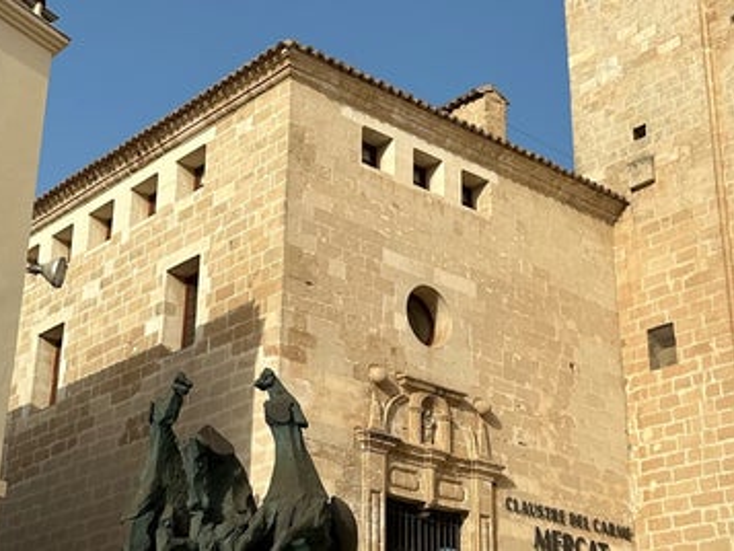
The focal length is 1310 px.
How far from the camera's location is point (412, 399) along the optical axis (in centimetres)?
1436

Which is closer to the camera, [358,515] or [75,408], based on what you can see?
[358,515]

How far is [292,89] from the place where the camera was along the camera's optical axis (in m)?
14.7

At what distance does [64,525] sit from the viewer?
15645mm

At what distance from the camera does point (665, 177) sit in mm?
17735

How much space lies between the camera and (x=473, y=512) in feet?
46.9

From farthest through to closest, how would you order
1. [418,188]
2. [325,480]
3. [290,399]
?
[418,188] → [325,480] → [290,399]

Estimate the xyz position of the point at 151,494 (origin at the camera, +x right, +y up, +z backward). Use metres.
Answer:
(-1.30, -1.32, -7.85)

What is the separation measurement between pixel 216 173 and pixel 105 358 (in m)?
2.78

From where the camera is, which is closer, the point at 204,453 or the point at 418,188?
the point at 204,453

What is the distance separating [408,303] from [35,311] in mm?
5810

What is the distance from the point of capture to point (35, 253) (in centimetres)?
1865

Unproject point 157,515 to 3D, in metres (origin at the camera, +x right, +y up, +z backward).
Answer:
(-1.26, -1.44, -7.85)

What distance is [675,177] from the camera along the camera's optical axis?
1755 centimetres

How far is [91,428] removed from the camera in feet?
52.5

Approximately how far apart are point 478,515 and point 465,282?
2845 mm

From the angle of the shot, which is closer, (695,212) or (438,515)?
(438,515)

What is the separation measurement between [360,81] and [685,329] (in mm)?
5258

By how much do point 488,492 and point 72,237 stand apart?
7.02 metres

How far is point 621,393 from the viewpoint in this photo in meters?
17.1

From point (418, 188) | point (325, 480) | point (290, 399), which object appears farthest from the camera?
point (418, 188)

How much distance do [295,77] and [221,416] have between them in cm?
391

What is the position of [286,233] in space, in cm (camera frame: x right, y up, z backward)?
(-86, 45, -1397)
